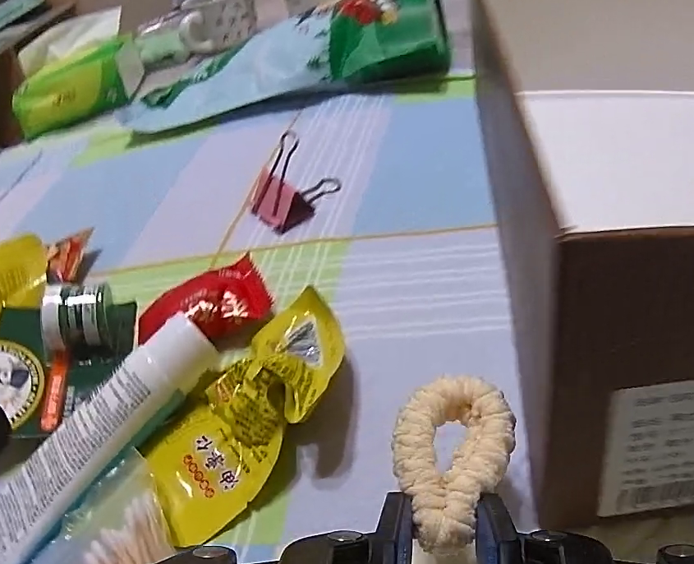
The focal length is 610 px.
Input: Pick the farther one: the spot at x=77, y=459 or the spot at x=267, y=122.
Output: the spot at x=267, y=122
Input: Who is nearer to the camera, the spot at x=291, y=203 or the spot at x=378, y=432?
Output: the spot at x=378, y=432
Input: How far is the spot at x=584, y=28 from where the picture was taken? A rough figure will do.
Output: ~384 millimetres
